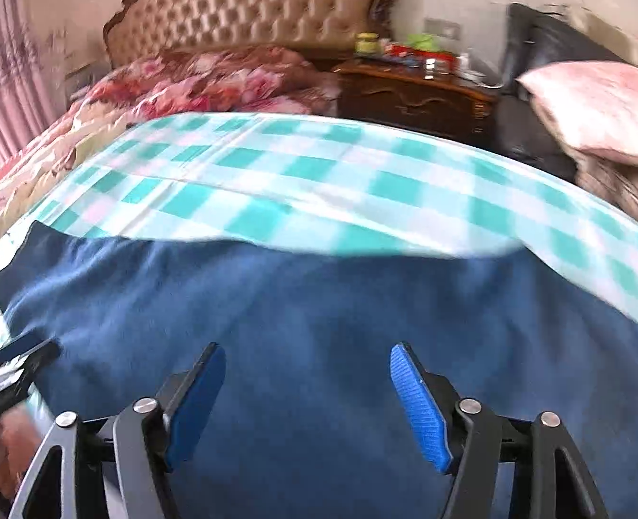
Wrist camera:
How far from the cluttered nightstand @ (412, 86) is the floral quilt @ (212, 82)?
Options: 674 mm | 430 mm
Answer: 674 mm
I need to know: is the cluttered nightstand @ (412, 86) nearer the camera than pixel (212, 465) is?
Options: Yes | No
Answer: No
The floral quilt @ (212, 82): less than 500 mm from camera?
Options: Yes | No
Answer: No
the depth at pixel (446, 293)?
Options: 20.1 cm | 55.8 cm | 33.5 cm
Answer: 20.1 cm
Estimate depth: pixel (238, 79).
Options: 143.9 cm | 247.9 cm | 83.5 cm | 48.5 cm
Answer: 83.5 cm
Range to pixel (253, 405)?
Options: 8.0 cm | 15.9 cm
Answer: 15.9 cm
